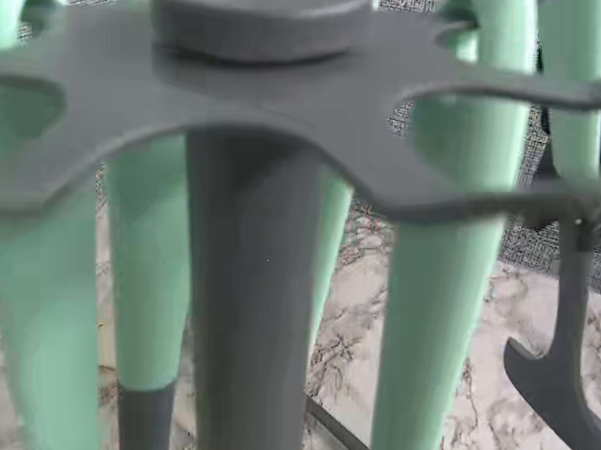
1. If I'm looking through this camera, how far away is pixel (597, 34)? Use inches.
6.0 in
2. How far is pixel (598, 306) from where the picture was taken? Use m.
0.722 m
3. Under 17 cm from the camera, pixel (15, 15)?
yes
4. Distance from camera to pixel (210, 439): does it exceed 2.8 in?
yes
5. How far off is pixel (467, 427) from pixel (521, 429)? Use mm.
50 mm
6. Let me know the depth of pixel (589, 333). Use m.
0.677 m
